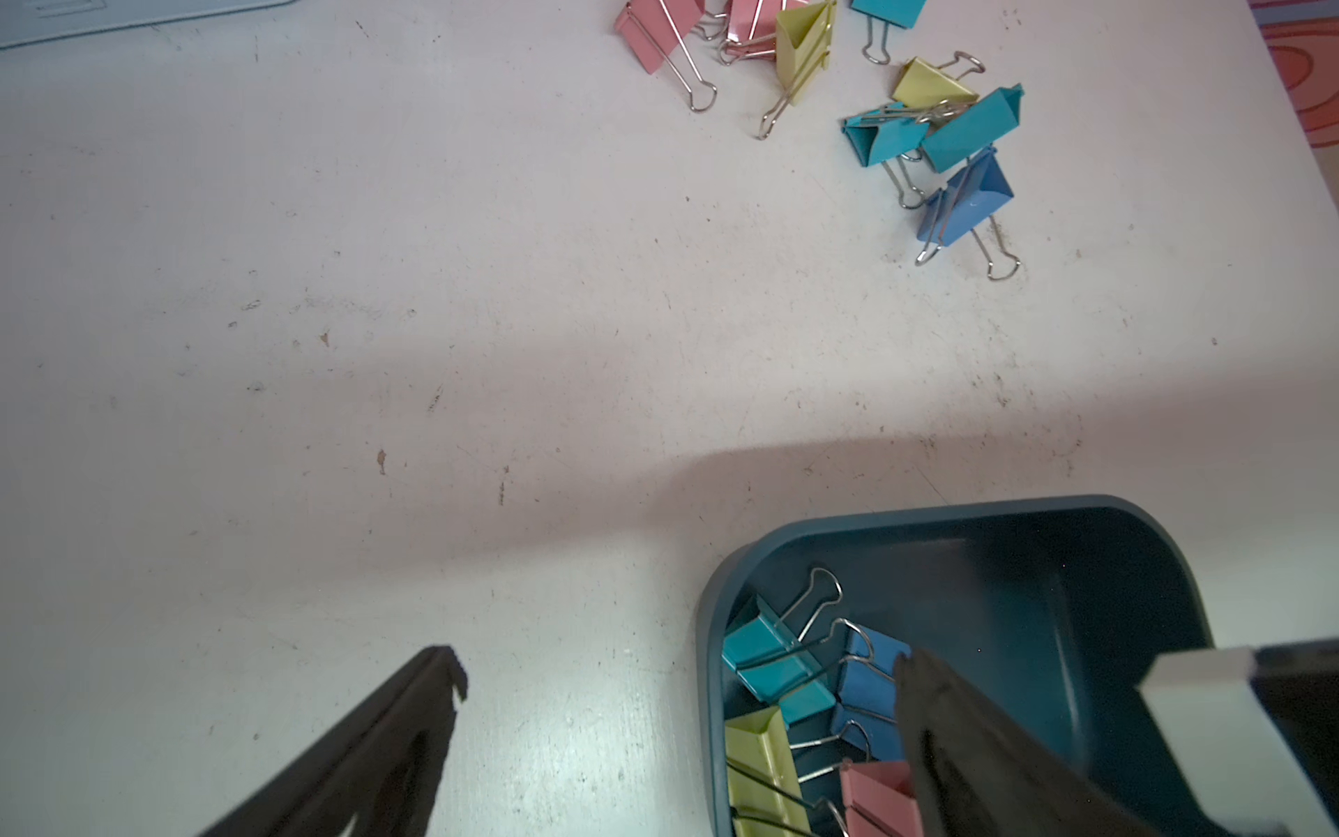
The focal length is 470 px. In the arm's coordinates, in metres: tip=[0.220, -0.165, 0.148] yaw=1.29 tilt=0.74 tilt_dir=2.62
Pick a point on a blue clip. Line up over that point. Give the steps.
Blue clip: at (992, 117)
Where the gripper would land: (609, 595)
Gap right in the image: about 0.222 m
Gap up in the image: about 0.260 m
Image right, in the arm's axes = (cos(yaw), sin(yaw)) = (cos(1.29), sin(1.29)) = (0.277, 0.961)
Image up, in the arm's axes = (-sin(yaw), cos(yaw)) = (-0.961, 0.277)
Move = gap right * image right + gap up * image up = 0.222 * (0.277, 0.961) + 0.260 * (-0.961, 0.277) = (-0.188, 0.285) m
Target = tip + move = (0.220, -0.165) + (-0.188, 0.285) = (0.032, 0.120) m
Length of the move = sqrt((-0.188)^2 + 0.285^2) = 0.341 m
Lined up before the move (within 0.02 m)? 0.341 >= 0.02, so no
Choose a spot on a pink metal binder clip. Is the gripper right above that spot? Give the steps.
Pink metal binder clip: at (648, 30)
Where the gripper would land: (609, 595)
Gap right in the image: about 0.012 m
Gap up in the image: about 0.300 m
Image right, in the arm's axes = (cos(yaw), sin(yaw)) = (cos(1.29), sin(1.29)) = (0.277, 0.961)
Image up, in the arm's axes = (-sin(yaw), cos(yaw)) = (-0.961, 0.277)
Move = gap right * image right + gap up * image up = 0.012 * (0.277, 0.961) + 0.300 * (-0.961, 0.277) = (-0.285, 0.095) m
Target = tip + move = (0.220, -0.165) + (-0.285, 0.095) = (-0.065, -0.070) m
Length of the move = sqrt((-0.285)^2 + 0.095^2) = 0.300 m
Lined up (within 0.02 m)? 0.300 >= 0.02, so no
